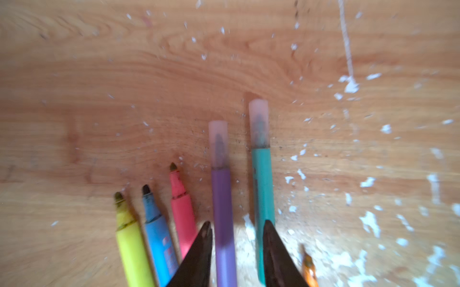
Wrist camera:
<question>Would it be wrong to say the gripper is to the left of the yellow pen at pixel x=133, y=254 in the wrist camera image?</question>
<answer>Yes</answer>
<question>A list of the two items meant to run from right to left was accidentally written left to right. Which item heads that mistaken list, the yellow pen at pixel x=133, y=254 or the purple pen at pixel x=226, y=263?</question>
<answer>The yellow pen</answer>
